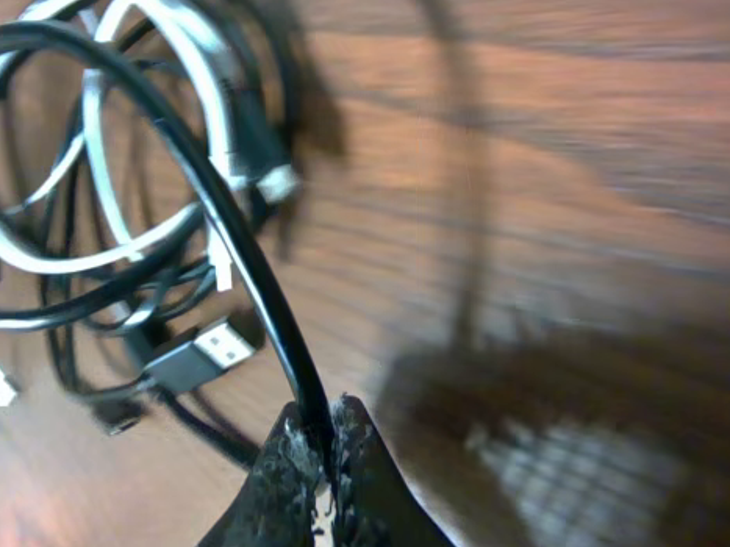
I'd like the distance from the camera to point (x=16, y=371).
About 27.5 cm.
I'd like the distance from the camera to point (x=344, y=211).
About 11.3 cm.
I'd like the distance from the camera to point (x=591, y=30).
About 8.2 cm.
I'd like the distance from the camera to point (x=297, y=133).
About 12.5 cm.
